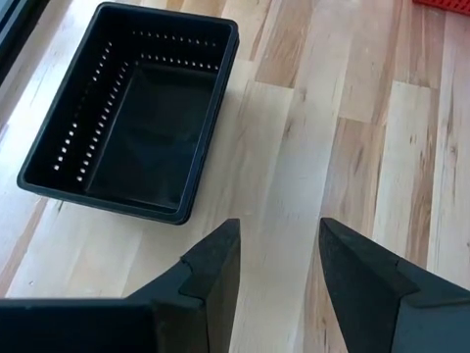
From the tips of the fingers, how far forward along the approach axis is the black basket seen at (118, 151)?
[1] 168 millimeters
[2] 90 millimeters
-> [1]
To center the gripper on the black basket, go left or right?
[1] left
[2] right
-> [1]
